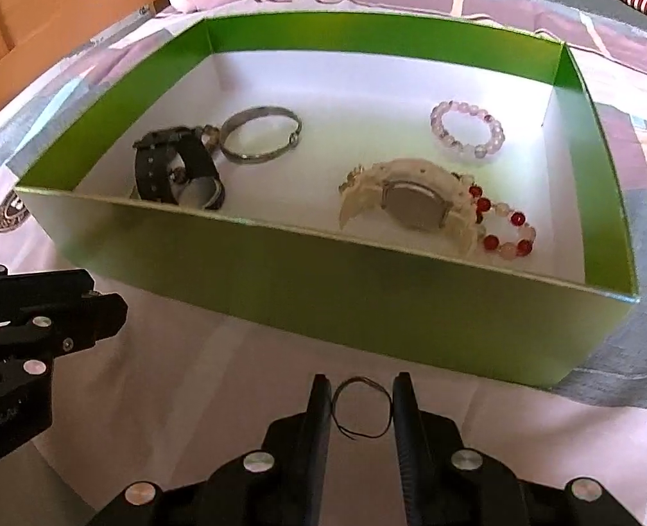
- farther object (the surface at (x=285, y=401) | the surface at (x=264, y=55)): surface at (x=264, y=55)
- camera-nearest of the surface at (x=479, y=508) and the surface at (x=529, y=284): surface at (x=479, y=508)
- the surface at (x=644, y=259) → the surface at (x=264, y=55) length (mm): 302
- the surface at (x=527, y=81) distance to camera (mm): 225
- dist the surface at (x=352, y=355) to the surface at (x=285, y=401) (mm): 34
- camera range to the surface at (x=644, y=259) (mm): 169
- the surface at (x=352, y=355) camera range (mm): 163
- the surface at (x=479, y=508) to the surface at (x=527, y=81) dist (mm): 264
